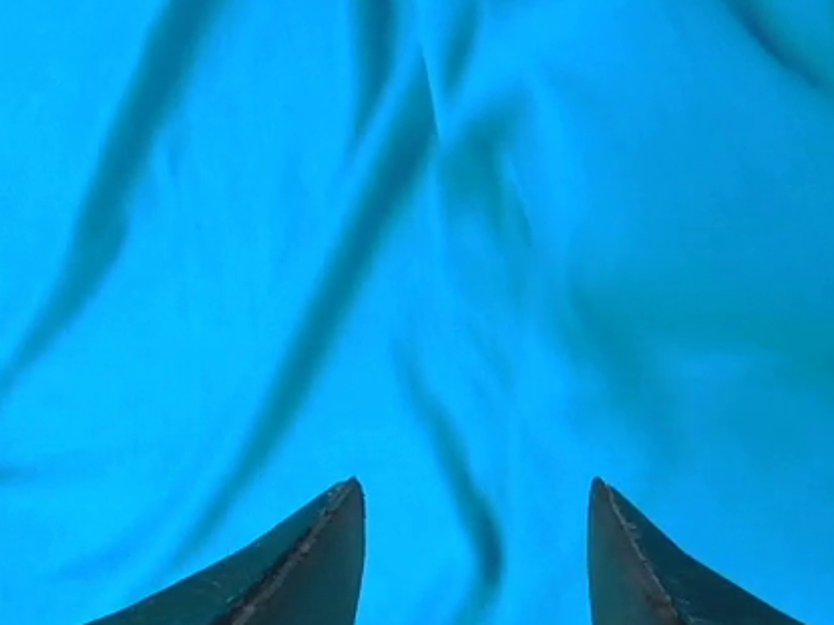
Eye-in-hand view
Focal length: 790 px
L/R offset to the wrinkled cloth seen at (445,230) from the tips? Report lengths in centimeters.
Left: 1.1 centimeters.
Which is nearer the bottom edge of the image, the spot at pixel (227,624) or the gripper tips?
The spot at pixel (227,624).
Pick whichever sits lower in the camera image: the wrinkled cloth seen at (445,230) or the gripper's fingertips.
The gripper's fingertips.
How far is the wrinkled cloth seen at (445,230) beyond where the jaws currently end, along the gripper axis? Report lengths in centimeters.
9.9 centimeters.
